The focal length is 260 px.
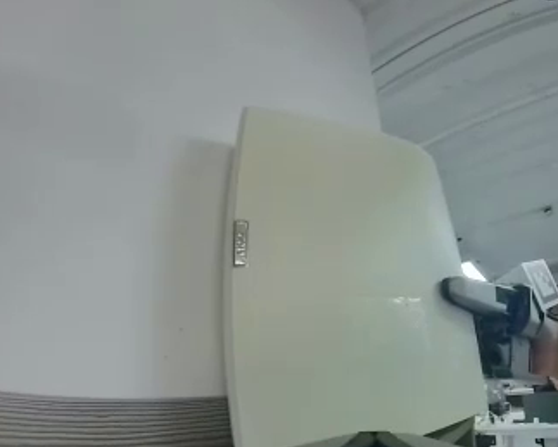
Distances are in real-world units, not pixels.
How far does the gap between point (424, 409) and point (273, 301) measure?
16.2 cm

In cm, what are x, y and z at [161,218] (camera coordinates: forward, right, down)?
(24.6, -10.5, -0.8)

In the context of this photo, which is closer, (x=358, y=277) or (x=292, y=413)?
(x=292, y=413)

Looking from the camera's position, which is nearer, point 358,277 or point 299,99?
point 358,277

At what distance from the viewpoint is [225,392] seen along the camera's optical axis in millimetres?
199

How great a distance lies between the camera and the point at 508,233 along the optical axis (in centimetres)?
248.1

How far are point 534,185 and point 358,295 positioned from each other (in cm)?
284.8

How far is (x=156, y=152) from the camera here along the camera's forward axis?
10.59 inches

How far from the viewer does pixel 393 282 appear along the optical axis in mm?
216

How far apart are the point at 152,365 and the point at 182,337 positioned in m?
0.03

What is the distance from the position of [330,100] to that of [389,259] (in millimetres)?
442

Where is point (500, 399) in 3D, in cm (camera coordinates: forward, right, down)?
(133.6, 185.1, 146.6)

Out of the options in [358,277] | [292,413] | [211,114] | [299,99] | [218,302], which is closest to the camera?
[292,413]

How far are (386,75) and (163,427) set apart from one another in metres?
1.81

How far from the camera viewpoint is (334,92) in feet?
1.92

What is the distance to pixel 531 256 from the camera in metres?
2.78

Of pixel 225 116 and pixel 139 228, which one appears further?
pixel 225 116

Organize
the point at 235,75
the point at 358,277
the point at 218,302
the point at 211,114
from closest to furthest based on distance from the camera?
1. the point at 358,277
2. the point at 218,302
3. the point at 211,114
4. the point at 235,75

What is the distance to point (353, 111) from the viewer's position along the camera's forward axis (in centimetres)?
61.4

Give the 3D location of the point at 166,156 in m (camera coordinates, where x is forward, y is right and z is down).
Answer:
(0.275, -0.111, -0.068)

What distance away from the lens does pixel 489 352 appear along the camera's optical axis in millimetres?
199

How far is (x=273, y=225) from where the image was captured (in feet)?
0.70

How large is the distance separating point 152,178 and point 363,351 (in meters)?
0.24
